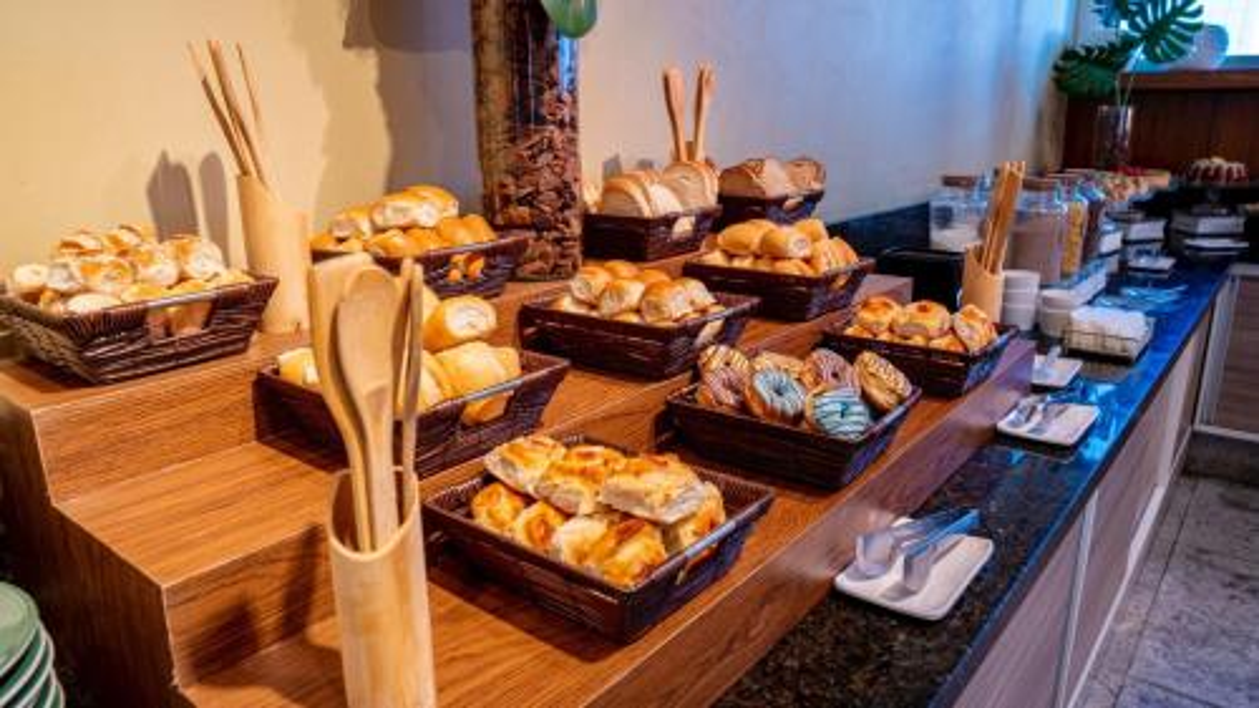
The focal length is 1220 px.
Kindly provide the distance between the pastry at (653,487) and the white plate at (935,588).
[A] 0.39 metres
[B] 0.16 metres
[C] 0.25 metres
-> A
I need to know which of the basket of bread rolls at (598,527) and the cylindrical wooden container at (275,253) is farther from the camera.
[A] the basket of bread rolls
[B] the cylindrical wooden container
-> B
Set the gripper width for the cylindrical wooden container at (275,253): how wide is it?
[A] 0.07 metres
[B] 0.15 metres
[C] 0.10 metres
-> A
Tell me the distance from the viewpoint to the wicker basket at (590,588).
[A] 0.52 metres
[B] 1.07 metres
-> B
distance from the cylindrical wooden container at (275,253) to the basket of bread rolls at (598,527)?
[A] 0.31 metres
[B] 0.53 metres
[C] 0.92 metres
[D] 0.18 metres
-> B
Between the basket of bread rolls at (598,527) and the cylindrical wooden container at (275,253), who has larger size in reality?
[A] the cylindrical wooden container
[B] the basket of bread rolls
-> B
